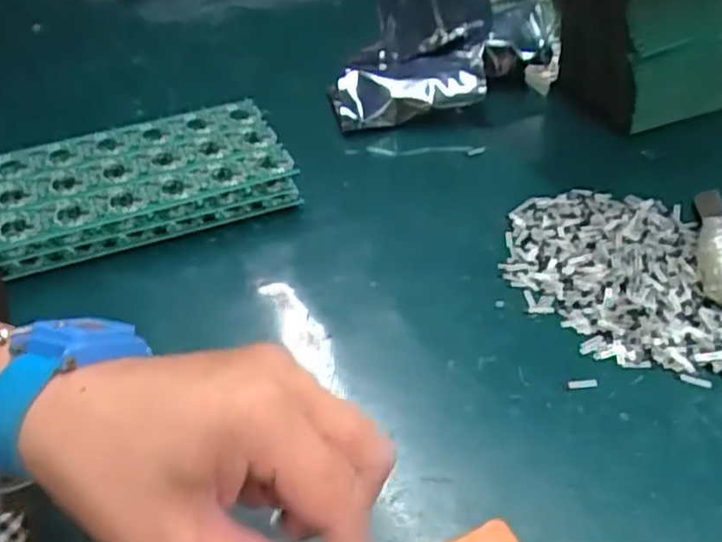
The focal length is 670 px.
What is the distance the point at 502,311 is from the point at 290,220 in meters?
0.160

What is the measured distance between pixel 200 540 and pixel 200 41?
63.3cm

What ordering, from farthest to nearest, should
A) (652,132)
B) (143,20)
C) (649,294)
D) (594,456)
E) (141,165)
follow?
(143,20) → (652,132) → (141,165) → (649,294) → (594,456)

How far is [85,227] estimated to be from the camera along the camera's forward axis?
1.405 feet

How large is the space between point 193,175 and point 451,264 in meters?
0.190

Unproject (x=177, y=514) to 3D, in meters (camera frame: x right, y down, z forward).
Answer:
(-0.056, 0.074, 0.204)

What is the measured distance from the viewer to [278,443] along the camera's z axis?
8.02 inches

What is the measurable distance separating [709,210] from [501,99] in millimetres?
203

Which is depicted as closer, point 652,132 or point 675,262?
point 675,262

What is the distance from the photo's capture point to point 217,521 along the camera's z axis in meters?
0.211

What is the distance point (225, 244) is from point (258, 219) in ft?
0.101

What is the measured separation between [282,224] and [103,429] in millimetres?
269

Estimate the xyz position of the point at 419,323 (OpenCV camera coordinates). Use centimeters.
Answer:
(3.4, 3.0, 38.9)

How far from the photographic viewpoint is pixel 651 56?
0.496m

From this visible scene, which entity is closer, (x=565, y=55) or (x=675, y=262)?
(x=675, y=262)

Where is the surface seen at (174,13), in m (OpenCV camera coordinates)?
(-0.241, -0.332, 0.872)

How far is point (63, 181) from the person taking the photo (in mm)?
470

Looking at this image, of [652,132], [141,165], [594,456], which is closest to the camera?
[594,456]

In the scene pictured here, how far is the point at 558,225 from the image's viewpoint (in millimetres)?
439

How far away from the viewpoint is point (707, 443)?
31.8 cm

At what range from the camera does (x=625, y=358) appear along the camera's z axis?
360mm

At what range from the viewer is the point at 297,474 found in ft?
0.672

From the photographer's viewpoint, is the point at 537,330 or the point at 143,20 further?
the point at 143,20
